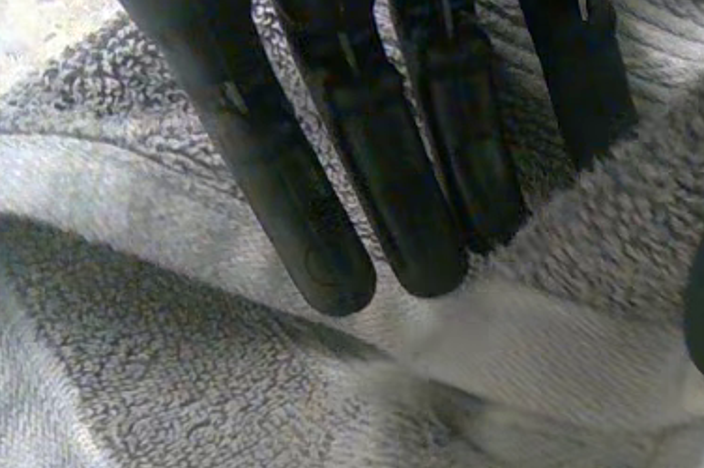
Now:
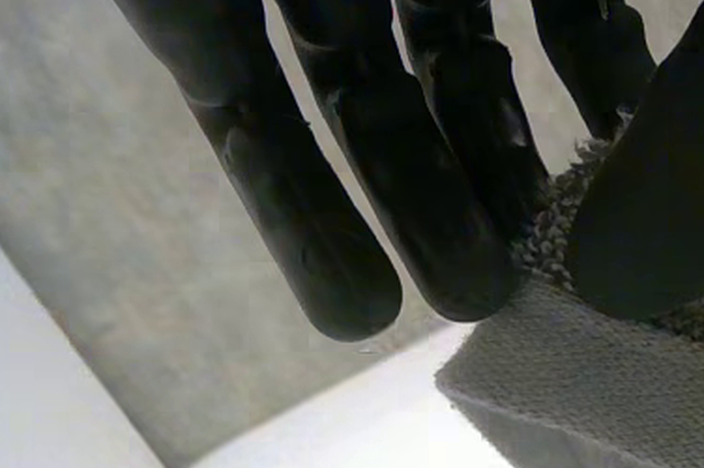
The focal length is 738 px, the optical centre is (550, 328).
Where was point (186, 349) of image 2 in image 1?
out of view
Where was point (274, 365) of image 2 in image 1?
out of view
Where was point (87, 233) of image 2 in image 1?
out of view
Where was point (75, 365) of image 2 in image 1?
out of view
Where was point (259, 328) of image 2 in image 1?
out of view
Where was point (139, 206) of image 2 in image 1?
out of view
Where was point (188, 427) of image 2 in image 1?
out of view
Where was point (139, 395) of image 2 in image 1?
out of view
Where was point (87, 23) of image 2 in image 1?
out of view
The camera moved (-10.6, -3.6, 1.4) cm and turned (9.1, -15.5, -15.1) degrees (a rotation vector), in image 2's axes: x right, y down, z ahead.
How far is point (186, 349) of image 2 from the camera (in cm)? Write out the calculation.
In image 1: out of view, so can't triangulate
Depth by eye ≈ 63.0 cm
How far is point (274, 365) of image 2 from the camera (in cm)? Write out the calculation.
In image 1: out of view, so can't triangulate
Depth by eye ≈ 64.9 cm
